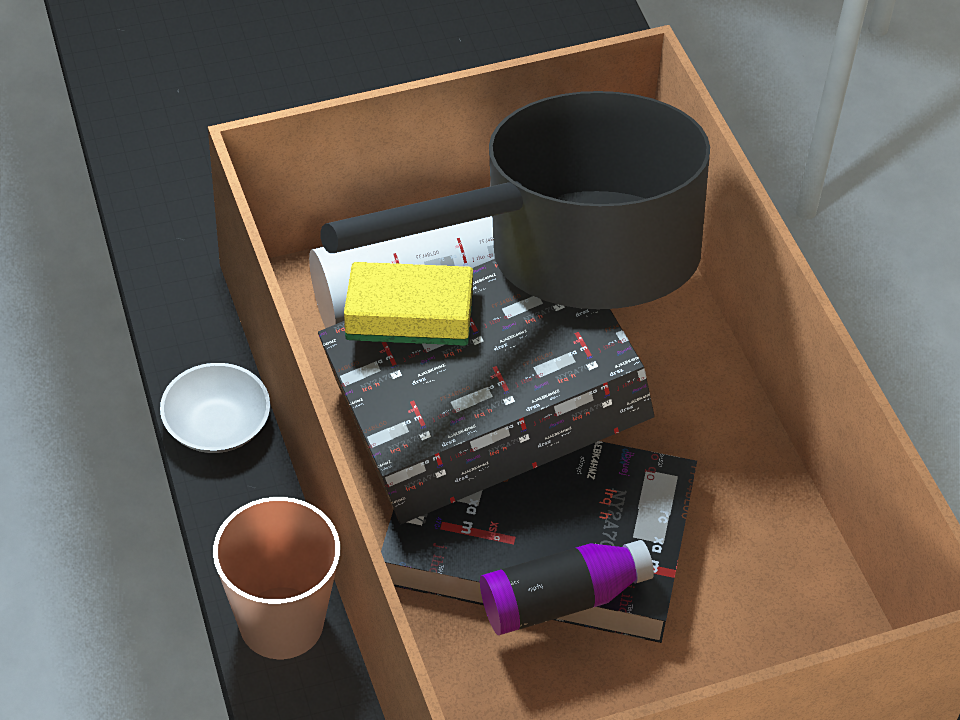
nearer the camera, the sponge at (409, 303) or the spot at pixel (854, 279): sponge at (409, 303)
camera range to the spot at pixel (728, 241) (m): 1.77
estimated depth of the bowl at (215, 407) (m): 1.74
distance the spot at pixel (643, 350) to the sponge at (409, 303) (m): 0.25
